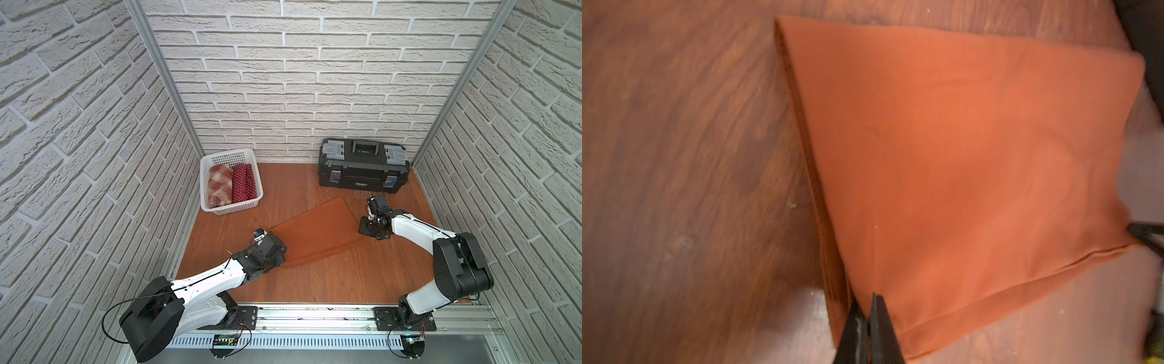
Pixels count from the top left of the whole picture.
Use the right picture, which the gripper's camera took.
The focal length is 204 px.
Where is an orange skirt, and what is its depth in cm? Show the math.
Pixel: (960, 157)
Edge pixels: (945, 346), (960, 34)
Apparent size = √((960 − 945)² + (346 − 34)²) = 312 px
Real size ≈ 19.9 cm
Distance from the camera = focal length × real size ÷ apparent size = 204 × 19.9 ÷ 312 = 13.0 cm
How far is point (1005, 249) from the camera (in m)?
0.152
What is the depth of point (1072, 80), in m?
0.199
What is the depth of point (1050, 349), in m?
0.226
